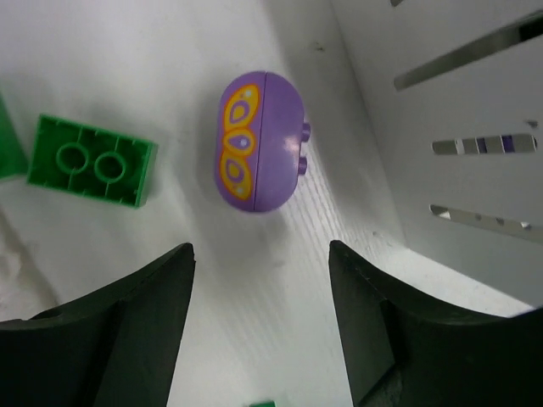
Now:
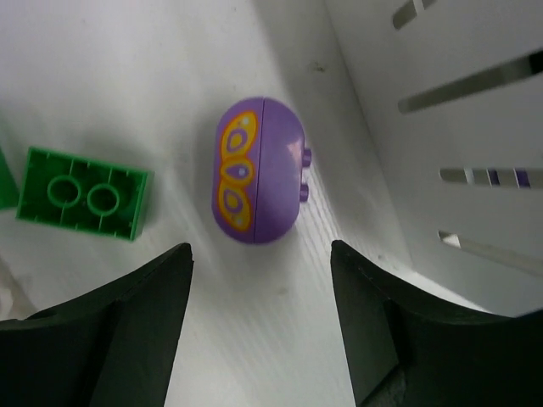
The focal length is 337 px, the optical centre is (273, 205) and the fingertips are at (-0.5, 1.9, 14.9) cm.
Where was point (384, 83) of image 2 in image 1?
[381, 61]
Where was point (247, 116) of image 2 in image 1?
[249, 89]
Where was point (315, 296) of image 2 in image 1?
[311, 269]
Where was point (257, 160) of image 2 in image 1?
[258, 131]
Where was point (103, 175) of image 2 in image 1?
[110, 143]
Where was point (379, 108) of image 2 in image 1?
[376, 87]
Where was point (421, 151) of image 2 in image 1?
[415, 126]
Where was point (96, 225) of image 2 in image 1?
[102, 191]
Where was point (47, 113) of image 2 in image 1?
[55, 84]
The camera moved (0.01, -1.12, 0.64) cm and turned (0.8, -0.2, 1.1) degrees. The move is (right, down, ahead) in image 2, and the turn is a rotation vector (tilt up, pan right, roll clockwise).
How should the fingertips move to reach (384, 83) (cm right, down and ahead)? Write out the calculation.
In image 1: (381, 61)
Lens distortion: small
Corrected for the turn = (381, 61) rotated by (-0.8, 0.2, -1.1) degrees = (379, 64)
Disparity in y = 64 - 83 = -19 px
Pixels from centre = 64 - 205 = -141 px
Depth = (focal length * move down - pixels from centre * move ahead) / disparity = (337 * (-1.12) - (-141) * 0.64) / (-19) = (-377.44 - (-90.24)) / (-19) = -287.2 / (-19) = 15.1 cm
Right of the camera = (x - centre x) * depth / focal length = (384 - 273) * 15.1 / 337 = 5.0 cm
Down from the camera = (y - centre y) * depth / focal length = (83 - 205) * 15.1 / 337 = -5.5 cm
From the fingertips = (right, down, depth) - fingertips = (5.0, -5.5, 15.1) - (-0.5, 1.9, 14.9) = (5.5, -7.4, 0.2) cm
Between the fingers? no
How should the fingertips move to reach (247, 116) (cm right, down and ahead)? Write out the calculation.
In image 1: (249, 89)
Lens distortion: small
Corrected for the turn = (249, 89) rotated by (-0.8, 0.2, -1.1) degrees = (248, 95)
Disparity in y = 95 - 116 = -21 px
Pixels from centre = 95 - 205 = -110 px
Depth = (focal length * move down - pixels from centre * move ahead) / disparity = (337 * (-1.12) - (-110) * 0.64) / (-21) = (-377.44 - (-70.4)) / (-21) = -307.04 / (-21) = 14.6 cm
Right of the camera = (x - centre x) * depth / focal length = (247 - 273) * 14.6 / 337 = -1.1 cm
Down from the camera = (y - centre y) * depth / focal length = (116 - 205) * 14.6 / 337 = -3.9 cm
From the fingertips = (right, down, depth) - fingertips = (-1.1, -3.9, 14.6) - (-0.5, 1.9, 14.9) = (-0.6, -5.8, -0.3) cm
Between the fingers? no
